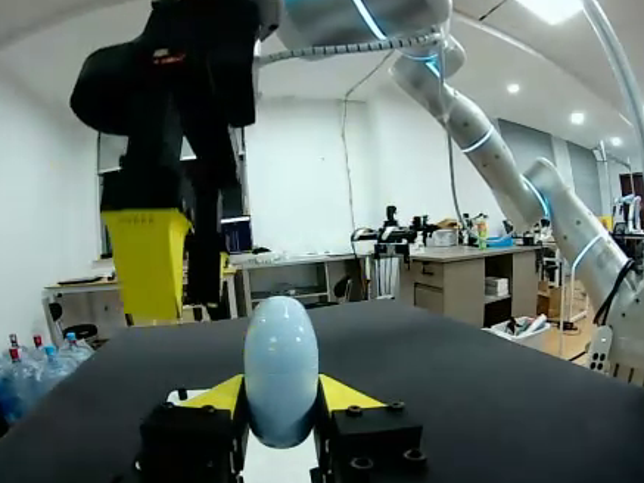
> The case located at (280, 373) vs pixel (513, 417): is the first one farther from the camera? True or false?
false
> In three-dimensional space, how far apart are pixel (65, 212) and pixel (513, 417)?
336.5 cm
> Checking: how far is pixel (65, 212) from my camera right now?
224.5 cm
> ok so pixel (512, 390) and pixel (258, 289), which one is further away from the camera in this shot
pixel (258, 289)
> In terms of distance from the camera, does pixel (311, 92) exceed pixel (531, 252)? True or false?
true
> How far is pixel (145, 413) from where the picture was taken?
26.0 cm
